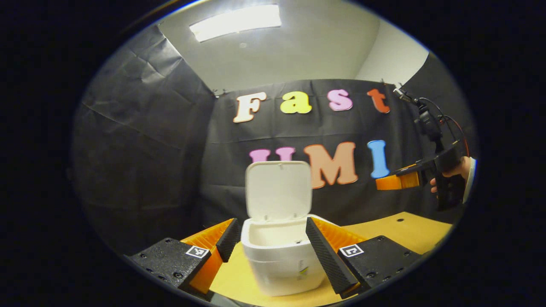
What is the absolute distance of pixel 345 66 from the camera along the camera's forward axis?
1.547 meters

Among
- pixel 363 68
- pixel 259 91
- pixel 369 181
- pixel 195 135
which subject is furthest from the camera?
pixel 363 68

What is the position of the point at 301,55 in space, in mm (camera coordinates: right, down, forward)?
(421, -1695, 1466)

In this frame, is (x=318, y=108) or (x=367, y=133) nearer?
(x=367, y=133)

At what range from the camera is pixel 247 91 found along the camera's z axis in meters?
1.090

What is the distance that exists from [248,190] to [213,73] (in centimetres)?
231.3

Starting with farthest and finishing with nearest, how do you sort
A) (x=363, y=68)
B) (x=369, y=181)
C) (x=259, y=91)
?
(x=363, y=68)
(x=259, y=91)
(x=369, y=181)

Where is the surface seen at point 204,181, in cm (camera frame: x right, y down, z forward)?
(-52.7, 22.6, 91.8)

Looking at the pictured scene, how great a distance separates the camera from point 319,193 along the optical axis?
77.1 cm

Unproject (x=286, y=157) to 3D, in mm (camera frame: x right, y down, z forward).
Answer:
(81, 19, 829)

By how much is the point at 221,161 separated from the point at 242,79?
1.829 metres

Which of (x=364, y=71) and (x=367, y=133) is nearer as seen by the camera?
(x=367, y=133)

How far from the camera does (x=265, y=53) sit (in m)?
1.448

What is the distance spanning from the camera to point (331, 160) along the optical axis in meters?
0.773

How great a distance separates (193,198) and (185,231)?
0.298 metres

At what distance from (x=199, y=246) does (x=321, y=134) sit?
33.84 inches

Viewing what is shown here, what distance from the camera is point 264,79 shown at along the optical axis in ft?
6.526

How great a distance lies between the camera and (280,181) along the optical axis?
1.193ft

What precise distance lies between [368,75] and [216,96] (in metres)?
2.168

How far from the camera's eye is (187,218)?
27.77 inches

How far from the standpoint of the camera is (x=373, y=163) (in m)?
0.705

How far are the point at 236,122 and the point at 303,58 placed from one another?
5.465 ft

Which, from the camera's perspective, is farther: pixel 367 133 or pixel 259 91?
pixel 259 91
